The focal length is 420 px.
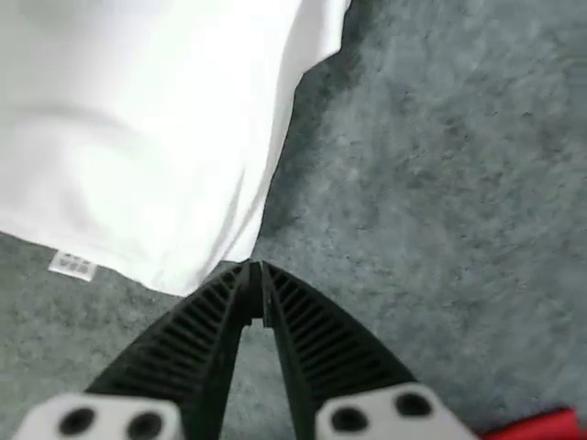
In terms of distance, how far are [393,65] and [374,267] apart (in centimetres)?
8.0

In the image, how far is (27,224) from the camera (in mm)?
170

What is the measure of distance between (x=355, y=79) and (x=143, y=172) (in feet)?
0.28

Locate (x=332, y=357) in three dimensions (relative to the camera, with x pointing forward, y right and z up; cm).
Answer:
(9.1, 1.0, -3.1)

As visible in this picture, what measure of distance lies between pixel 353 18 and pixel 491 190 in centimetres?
8.2

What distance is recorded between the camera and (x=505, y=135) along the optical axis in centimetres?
15.2

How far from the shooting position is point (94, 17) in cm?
13.9

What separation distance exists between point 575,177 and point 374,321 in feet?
0.32

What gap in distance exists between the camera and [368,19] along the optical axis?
5.45 inches

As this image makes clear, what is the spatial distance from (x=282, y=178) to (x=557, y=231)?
0.11 m

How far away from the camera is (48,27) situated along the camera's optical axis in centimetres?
14.1

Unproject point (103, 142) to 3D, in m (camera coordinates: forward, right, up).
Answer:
(0.157, -0.070, 0.027)

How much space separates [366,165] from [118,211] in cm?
9.9

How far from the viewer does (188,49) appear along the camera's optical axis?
0.466 ft

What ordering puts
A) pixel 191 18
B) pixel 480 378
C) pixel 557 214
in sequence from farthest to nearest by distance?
pixel 480 378 → pixel 557 214 → pixel 191 18

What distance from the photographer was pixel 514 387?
0.666 feet

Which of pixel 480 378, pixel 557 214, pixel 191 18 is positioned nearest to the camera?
pixel 191 18

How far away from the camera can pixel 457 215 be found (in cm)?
16.5

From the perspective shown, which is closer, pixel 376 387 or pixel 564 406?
pixel 376 387

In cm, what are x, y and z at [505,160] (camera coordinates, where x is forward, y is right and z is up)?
(15.6, 8.1, 2.0)

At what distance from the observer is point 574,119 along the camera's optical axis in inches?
5.86

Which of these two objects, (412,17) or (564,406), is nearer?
(412,17)

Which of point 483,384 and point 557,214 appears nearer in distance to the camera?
point 557,214
